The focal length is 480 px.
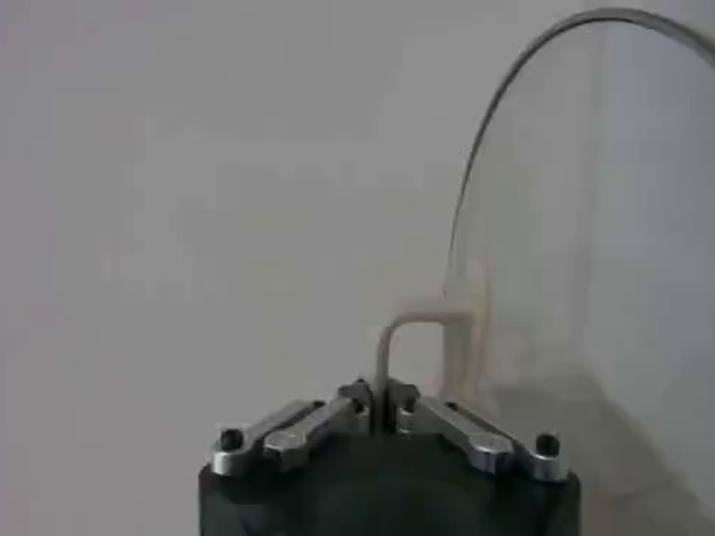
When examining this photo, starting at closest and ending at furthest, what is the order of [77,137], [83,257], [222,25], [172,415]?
[222,25] → [77,137] → [83,257] → [172,415]

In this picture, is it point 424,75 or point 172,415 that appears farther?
point 172,415

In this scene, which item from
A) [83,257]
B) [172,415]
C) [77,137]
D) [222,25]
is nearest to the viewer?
[222,25]

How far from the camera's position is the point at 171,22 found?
47.6 cm

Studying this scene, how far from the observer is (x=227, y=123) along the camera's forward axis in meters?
0.512

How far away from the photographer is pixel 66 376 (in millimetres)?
613

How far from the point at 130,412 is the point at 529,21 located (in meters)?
0.660

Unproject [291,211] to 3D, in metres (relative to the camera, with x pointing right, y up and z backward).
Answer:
(-0.075, 0.064, -0.546)

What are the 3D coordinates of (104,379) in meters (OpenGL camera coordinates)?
(-0.328, -0.144, -0.615)

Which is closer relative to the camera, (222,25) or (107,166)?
(222,25)

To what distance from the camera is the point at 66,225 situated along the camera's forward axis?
1.798 ft

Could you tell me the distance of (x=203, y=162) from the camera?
0.526m

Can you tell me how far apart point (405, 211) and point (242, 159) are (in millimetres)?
190

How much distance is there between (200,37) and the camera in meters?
0.481

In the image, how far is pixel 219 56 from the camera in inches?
19.20

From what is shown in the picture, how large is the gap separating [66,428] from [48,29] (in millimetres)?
483

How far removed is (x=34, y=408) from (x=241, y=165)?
42.7 cm

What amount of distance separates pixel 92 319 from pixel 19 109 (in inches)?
9.80

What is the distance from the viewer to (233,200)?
54.2 centimetres

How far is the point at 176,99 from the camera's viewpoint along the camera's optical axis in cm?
50.2

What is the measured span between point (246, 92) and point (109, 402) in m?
0.436

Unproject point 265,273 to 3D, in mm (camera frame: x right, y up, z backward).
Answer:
(-109, -6, -571)

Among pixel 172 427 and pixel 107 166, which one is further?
pixel 172 427
